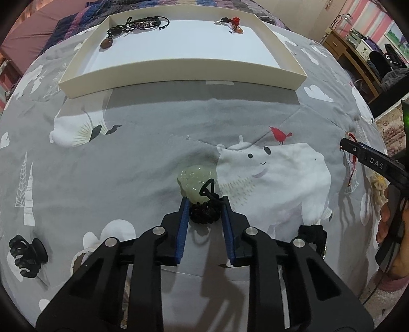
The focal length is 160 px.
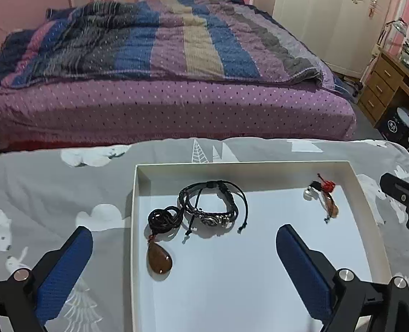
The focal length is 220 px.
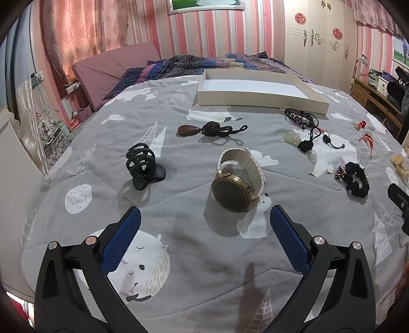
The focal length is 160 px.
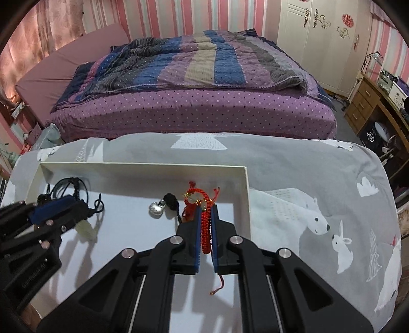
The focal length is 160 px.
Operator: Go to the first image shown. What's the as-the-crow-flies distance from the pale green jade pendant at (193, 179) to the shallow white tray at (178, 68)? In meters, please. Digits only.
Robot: 0.116
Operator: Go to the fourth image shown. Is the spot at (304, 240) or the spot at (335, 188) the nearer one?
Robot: spot at (304, 240)
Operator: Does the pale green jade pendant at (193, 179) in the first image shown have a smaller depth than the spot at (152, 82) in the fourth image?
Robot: yes
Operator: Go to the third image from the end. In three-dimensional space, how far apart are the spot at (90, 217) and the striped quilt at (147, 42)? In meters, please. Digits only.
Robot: 1.068
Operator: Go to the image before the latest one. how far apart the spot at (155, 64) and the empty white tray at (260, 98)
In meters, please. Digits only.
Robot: 1.767
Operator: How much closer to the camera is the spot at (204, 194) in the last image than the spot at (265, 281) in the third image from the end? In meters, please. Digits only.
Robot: 0.103
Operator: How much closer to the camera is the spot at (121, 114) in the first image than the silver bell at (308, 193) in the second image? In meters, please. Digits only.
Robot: 0.162
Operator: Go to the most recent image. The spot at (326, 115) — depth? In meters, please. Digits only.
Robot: 0.668
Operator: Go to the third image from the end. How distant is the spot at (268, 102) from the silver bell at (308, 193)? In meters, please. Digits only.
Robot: 0.709
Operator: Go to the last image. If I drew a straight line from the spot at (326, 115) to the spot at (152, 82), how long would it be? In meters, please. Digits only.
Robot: 1.007
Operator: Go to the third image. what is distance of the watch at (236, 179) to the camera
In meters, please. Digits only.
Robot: 0.141
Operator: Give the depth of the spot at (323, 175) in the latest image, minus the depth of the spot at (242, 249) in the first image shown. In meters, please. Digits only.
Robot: 0.106
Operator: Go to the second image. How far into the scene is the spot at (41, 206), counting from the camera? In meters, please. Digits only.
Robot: 0.232
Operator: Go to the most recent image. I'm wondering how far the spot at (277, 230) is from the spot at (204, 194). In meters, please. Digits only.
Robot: 0.088
